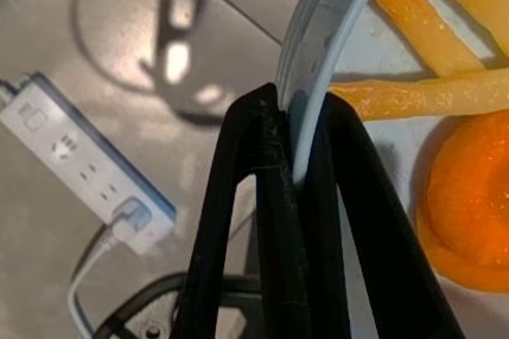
The power strip at (x=45, y=121): how wide, in centimeters? Approx. 6.1 centimetres.
how long is the power strip at (x=45, y=121) actually, not in the image
In centimeters, please. Approx. 21.2 centimetres.
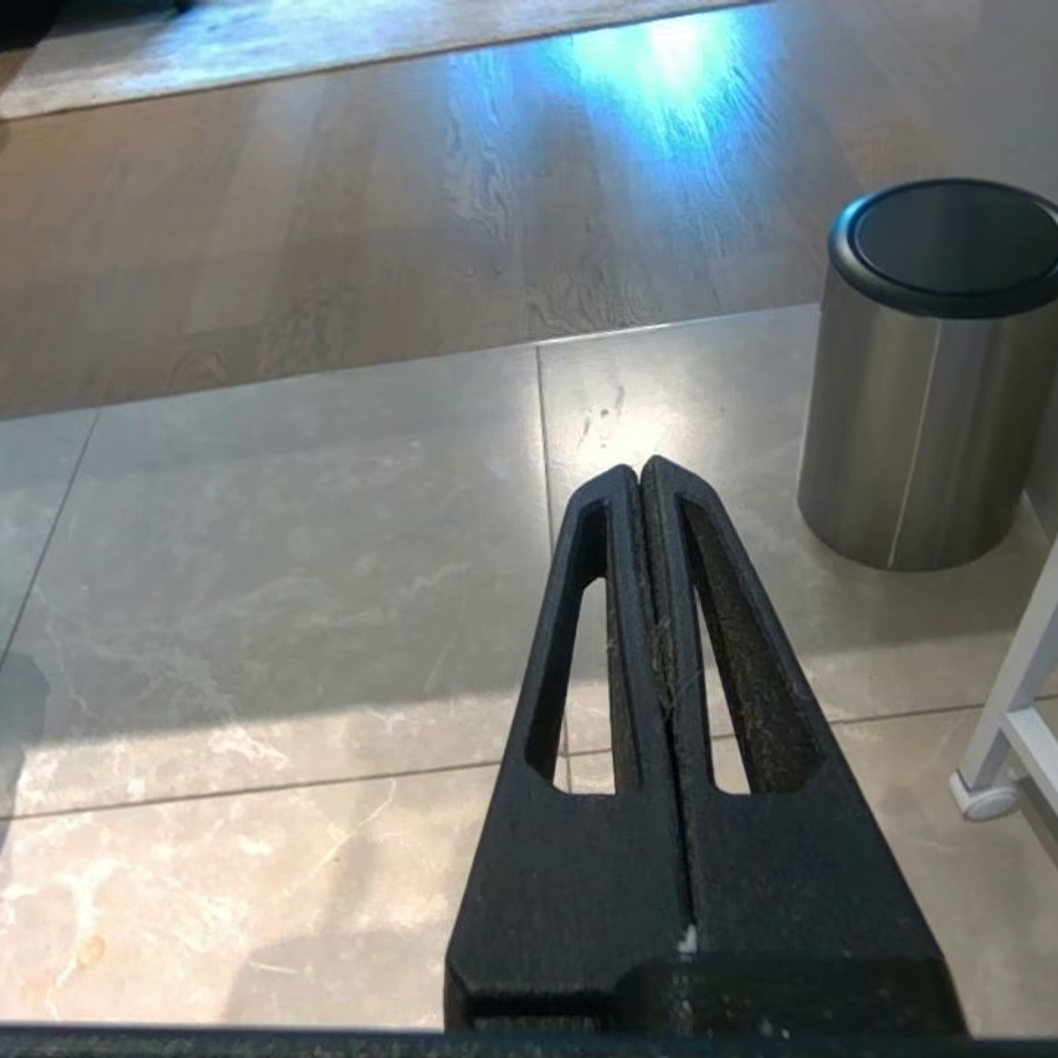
The trash bin at (x=955, y=252): how wide, in centimeters? Approx. 19.9 centimetres.
how long is the trash bin at (x=955, y=252) actually, not in the image
In centimeters, please. Approx. 36.3 centimetres.
